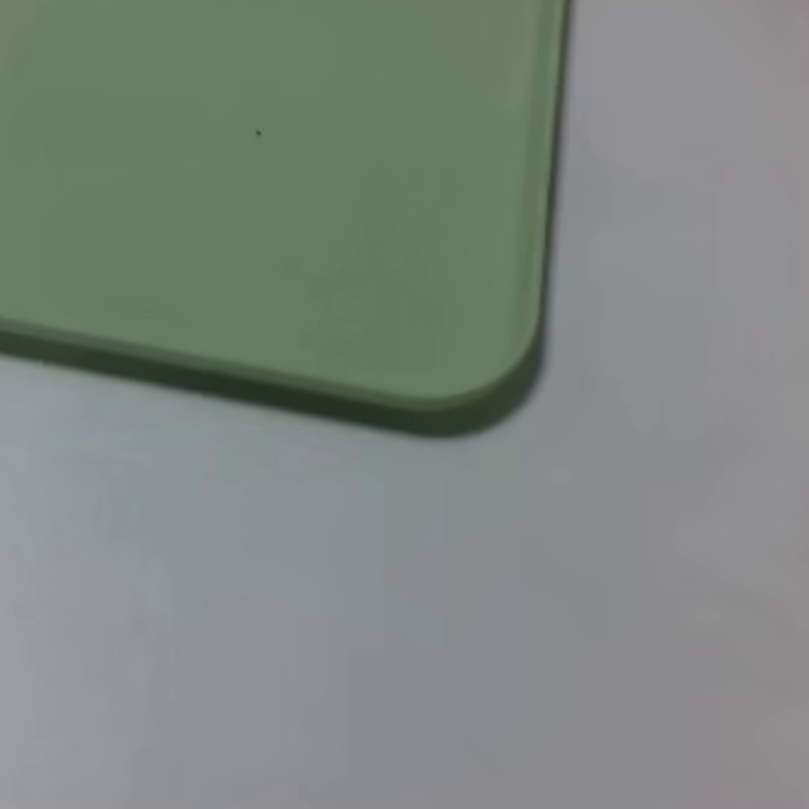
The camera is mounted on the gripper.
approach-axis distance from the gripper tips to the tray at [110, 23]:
34.2 centimetres
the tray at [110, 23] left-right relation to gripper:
left
